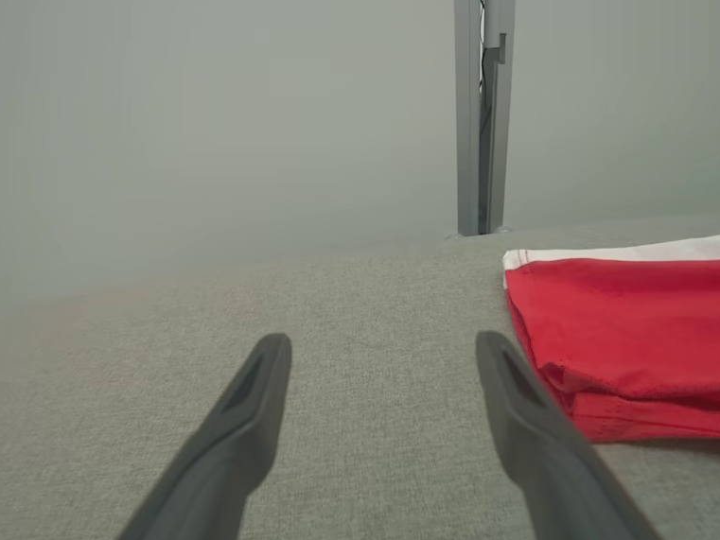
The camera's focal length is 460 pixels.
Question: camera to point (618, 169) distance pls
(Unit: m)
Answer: 0.661 metres

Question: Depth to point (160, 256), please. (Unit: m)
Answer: 0.736 metres

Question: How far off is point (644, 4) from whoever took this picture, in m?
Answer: 0.570 metres

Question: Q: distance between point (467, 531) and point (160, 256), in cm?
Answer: 68.0 centimetres

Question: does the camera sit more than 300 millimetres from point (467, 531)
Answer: No

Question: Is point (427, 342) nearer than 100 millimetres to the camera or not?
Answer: No

